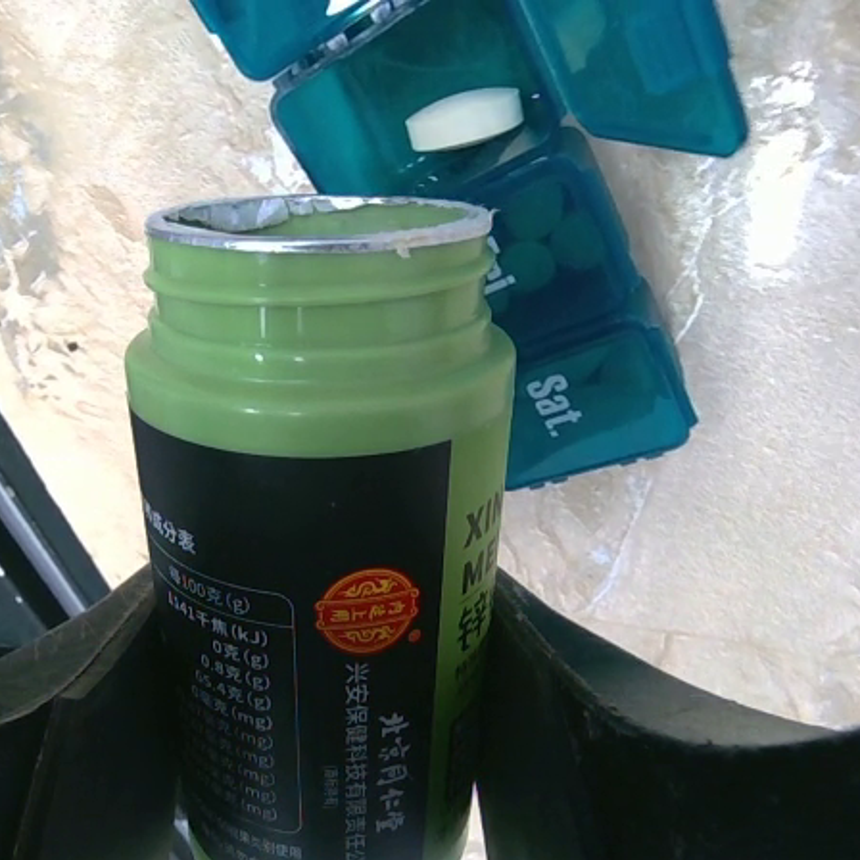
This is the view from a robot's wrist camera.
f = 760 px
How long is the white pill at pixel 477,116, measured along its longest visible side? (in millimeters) ~18 mm.
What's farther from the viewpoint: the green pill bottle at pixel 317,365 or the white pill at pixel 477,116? The white pill.
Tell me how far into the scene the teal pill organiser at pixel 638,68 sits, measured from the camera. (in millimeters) ~78 mm.
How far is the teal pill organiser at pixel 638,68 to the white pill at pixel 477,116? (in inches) ~1.8 in.
